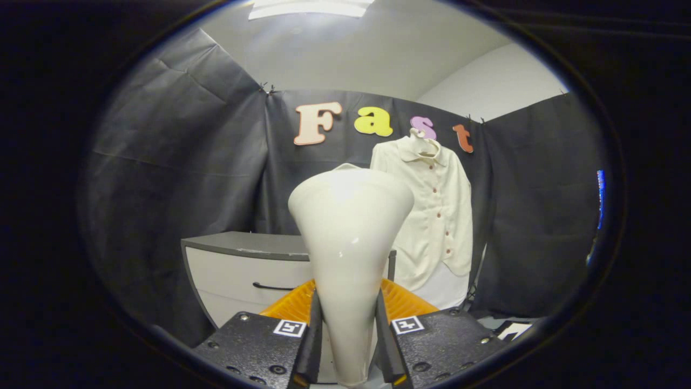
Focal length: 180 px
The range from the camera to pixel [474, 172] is 1.05 meters.
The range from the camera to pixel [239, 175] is 0.65 meters.
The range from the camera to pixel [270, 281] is 0.30 meters.
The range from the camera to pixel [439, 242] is 0.53 meters.
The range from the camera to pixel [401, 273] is 0.49 meters.
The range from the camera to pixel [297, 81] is 1.62 meters.
